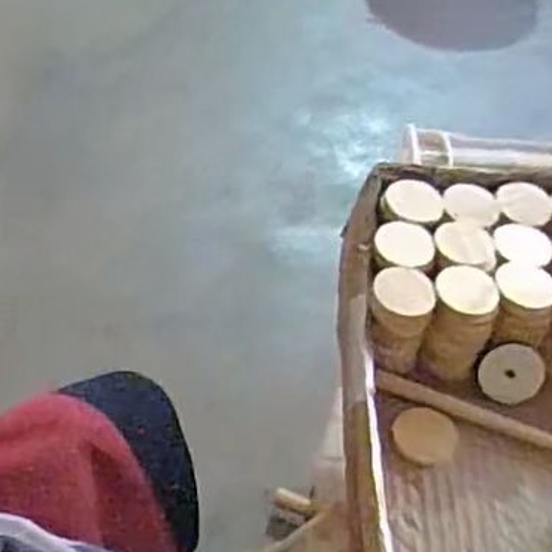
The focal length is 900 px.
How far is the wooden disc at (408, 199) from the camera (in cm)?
54.6
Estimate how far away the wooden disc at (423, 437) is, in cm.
50.8
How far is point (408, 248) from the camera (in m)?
0.523
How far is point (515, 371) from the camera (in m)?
0.518
